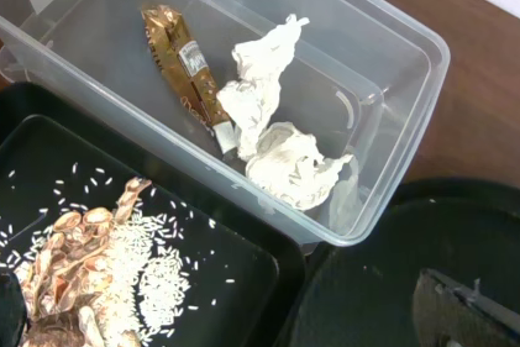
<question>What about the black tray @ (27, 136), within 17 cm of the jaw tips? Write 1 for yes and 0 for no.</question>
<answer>0</answer>
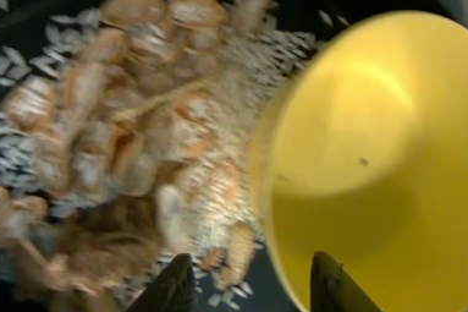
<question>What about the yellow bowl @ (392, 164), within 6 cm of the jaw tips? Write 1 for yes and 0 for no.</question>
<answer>0</answer>
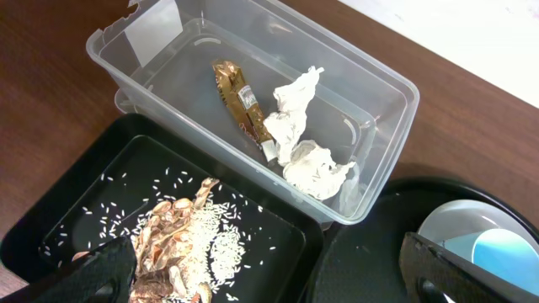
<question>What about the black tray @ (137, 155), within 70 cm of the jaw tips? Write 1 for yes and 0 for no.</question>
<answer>1</answer>
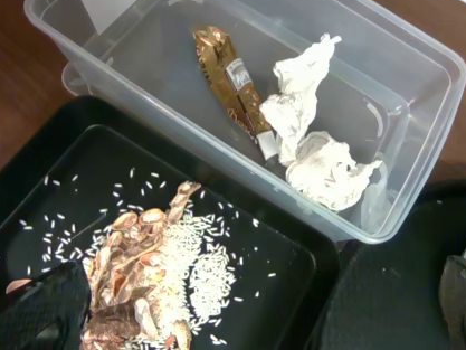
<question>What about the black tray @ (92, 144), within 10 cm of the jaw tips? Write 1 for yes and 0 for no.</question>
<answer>0</answer>
